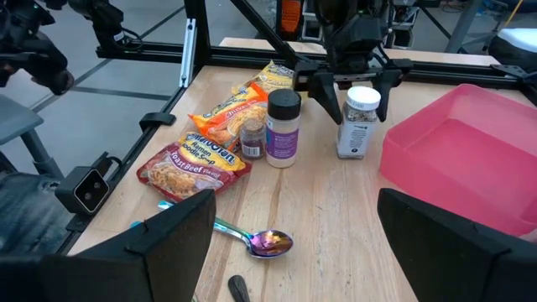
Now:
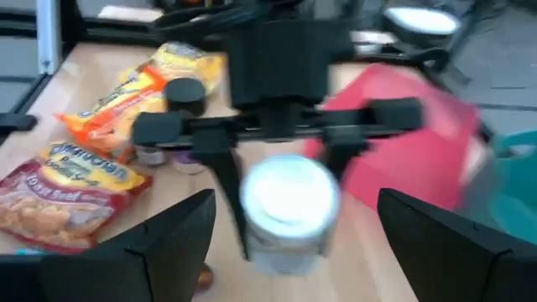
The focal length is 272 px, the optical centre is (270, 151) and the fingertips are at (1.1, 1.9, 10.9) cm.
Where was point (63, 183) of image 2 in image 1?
[192, 160]
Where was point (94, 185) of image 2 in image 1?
[212, 164]
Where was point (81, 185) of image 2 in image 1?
[204, 163]
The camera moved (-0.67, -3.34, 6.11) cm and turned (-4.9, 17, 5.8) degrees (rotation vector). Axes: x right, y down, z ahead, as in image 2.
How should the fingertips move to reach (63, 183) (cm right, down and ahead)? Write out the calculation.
Same point in image 1: (192, 160)
Lens distortion: small
Corrected for the turn = (192, 160) rotated by (4.9, -17, -5.8) degrees = (94, 150)
Shift in y = 150 - 183 = -33 px
Pixels from centre = 150 - 151 = -1 px
Depth = (focal length * move down - pixels from centre * move ahead) / shift = (272 * (-3.34) - (-1) * 6.11) / (-33) = (-908.48 - (-6.11)) / (-33) = -902.37 / (-33) = 27.3 cm
Right of the camera ~ -21.0 cm
Down from the camera ~ 3.2 cm
From the fingertips = (right, down, depth) - fingertips = (-21.0, 3.2, 27.3) - (1.1, 1.9, 10.9) = (-22.1, 1.3, 16.4) cm
Would closing now pinch that exact spot? no
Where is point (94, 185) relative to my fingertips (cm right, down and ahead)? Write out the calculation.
Same point in image 1: (212, 164)
Lens distortion: small
Corrected for the turn = (212, 164) rotated by (4.9, -17, -5.8) degrees = (120, 152)
Shift in y = 152 - 185 = -33 px
Pixels from centre = 152 - 151 = 1 px
Depth = (focal length * move down - pixels from centre * move ahead) / shift = (272 * (-3.34) - 1 * 6.11) / (-33) = (-908.48 - 6.11) / (-33) = -914.59 / (-33) = 27.7 cm
Right of the camera ~ -18.1 cm
Down from the camera ~ 3.5 cm
From the fingertips = (right, down, depth) - fingertips = (-18.1, 3.5, 27.7) - (1.1, 1.9, 10.9) = (-19.2, 1.6, 16.8) cm
Would closing now pinch that exact spot? no
